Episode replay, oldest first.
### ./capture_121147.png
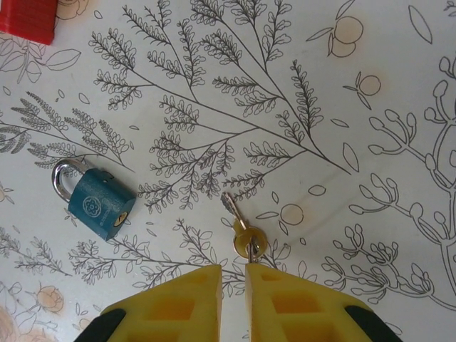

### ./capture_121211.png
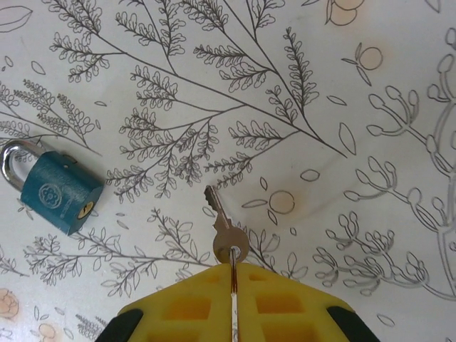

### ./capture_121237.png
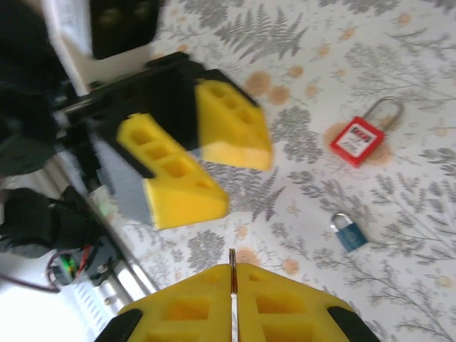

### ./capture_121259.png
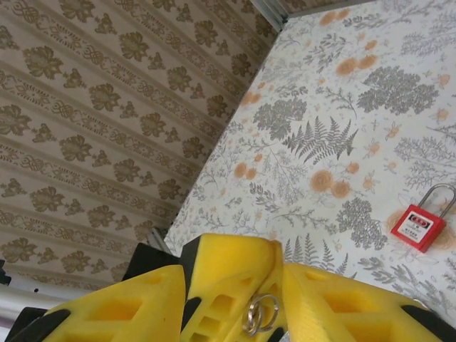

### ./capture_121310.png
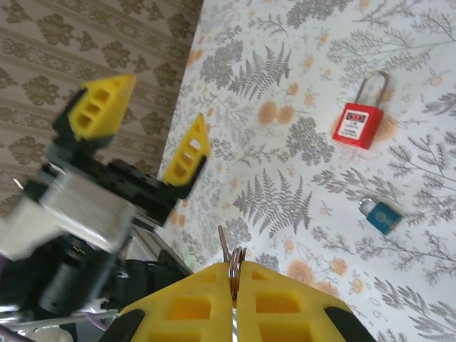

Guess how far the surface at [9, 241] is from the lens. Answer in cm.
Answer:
14.8 centimeters
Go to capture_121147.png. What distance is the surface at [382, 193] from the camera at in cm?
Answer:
10.0 centimeters
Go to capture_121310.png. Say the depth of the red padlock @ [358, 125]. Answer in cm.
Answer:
30.4 centimeters
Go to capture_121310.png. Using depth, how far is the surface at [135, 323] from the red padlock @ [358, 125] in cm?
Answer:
30.6 centimeters
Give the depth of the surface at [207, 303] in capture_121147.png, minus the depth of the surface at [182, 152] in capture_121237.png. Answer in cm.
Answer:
-6.9 centimeters
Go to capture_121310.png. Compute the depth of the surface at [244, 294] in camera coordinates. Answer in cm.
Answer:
7.0 centimeters
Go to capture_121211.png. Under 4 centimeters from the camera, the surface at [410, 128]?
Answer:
No
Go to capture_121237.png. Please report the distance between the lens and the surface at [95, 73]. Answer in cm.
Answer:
15.6 centimeters
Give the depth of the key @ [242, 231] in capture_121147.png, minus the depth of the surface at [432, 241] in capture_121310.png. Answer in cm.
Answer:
-13.4 centimeters
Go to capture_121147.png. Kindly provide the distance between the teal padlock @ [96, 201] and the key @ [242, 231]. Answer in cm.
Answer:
6.6 centimeters
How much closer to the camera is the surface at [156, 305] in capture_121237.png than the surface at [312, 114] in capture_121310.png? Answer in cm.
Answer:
31.5 centimeters
